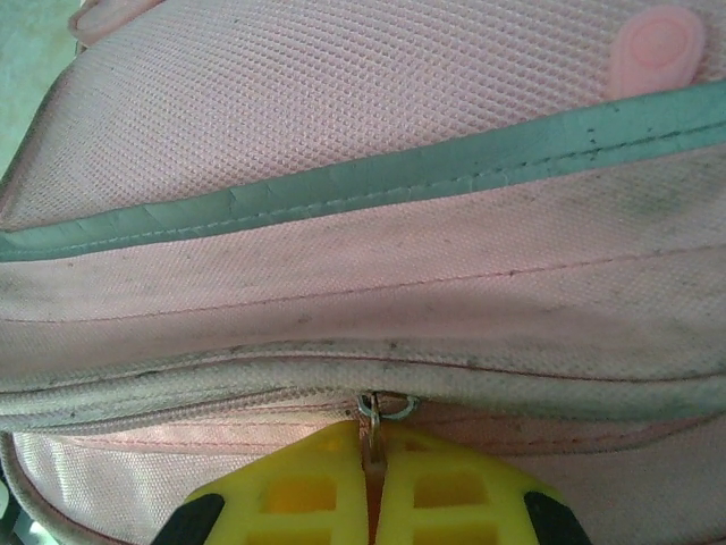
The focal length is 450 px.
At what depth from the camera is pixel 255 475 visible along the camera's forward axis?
0.069m

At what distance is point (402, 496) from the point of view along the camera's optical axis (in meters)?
0.063

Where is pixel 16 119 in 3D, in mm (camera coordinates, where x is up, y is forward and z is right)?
(137, 384, -302)

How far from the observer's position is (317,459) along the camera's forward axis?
0.074 metres

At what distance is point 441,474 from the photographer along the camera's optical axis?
0.232 feet

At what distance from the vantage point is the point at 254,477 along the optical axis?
0.224 ft

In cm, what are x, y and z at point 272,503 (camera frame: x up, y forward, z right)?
(-3.5, 6.8, -1.4)

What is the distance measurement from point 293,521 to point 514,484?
0.033 meters

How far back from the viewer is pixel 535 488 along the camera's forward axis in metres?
0.065

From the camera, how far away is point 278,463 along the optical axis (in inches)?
2.87

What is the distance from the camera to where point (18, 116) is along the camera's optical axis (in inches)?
15.09

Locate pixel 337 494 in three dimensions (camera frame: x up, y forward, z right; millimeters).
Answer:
(-32, 65, -4)

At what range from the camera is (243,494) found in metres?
0.064

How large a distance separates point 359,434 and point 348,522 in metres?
0.027
